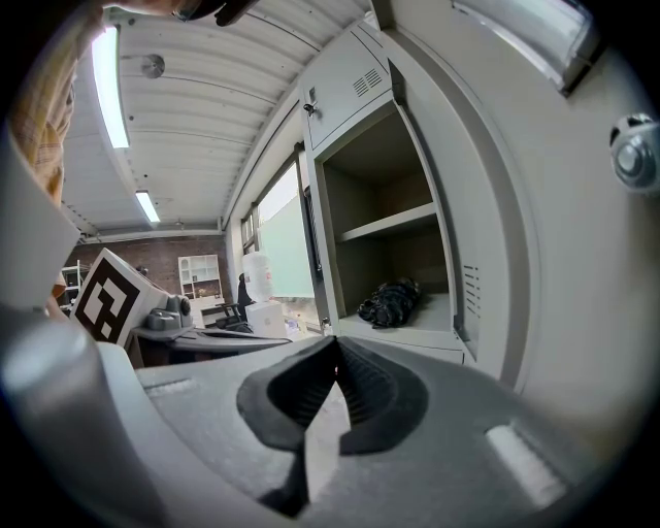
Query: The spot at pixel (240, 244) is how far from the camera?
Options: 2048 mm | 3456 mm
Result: 3456 mm
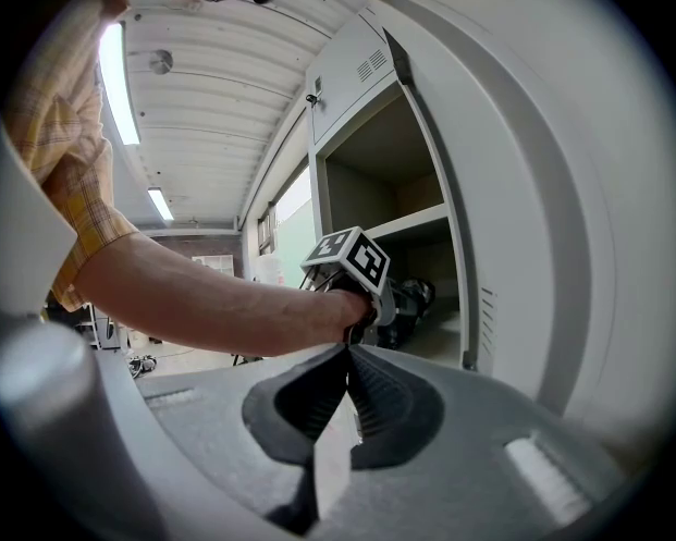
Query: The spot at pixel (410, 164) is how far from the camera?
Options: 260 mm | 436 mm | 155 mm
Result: 436 mm
